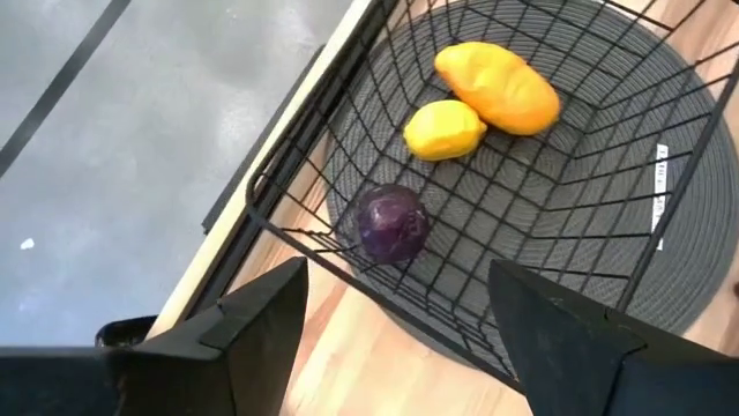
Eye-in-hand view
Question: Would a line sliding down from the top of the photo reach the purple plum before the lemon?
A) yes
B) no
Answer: B)

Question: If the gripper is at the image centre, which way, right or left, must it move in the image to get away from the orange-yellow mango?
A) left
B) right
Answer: A)

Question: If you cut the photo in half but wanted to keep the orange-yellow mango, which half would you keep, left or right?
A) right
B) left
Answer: A)

